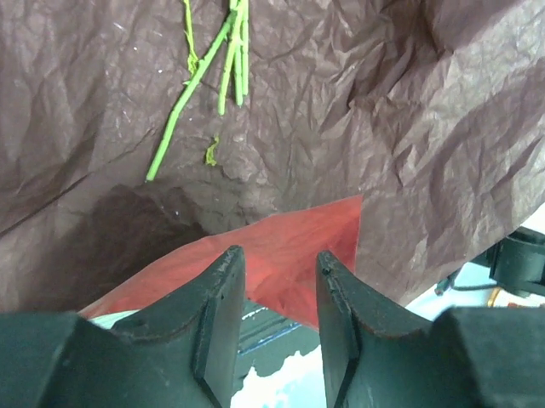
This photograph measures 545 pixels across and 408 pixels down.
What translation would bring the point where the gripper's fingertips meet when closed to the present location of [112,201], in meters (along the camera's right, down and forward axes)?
(-0.107, -0.021, 0.095)

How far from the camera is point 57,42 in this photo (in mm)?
203

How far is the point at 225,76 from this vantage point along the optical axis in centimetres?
26.2

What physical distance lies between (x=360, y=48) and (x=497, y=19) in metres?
0.114

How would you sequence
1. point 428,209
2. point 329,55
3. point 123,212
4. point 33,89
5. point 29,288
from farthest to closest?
point 428,209
point 329,55
point 123,212
point 29,288
point 33,89

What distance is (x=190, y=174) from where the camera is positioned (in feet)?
0.908

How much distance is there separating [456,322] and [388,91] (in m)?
0.335

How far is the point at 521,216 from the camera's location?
0.361 meters

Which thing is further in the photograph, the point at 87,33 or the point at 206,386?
the point at 87,33

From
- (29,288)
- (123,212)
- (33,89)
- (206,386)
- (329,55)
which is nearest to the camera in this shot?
(206,386)

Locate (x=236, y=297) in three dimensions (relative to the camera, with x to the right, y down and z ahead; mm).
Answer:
(-12, 30, 119)

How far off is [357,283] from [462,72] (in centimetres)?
29.7

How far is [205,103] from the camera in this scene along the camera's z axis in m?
0.272

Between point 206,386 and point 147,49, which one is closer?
point 206,386

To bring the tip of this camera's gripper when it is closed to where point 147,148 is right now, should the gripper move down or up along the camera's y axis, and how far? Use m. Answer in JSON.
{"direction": "up", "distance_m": 0.057}

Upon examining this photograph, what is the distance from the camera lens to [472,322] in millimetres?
32

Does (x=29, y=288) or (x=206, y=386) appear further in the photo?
(x=29, y=288)

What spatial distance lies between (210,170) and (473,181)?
251mm

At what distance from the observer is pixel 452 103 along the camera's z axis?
0.331m

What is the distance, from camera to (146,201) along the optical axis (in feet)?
0.851

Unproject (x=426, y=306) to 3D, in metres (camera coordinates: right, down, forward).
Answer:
(0.239, 0.159, 0.560)

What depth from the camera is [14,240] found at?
0.210 metres

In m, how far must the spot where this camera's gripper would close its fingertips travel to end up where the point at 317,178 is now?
0.219

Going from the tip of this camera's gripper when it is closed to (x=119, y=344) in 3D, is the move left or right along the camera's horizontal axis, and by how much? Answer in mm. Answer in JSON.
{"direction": "left", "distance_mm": 20}

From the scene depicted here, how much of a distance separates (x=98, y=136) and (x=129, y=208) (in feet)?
0.168

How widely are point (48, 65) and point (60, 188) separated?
0.069 metres

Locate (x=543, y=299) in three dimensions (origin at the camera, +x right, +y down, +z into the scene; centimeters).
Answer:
(35.4, 12.5, 46.4)
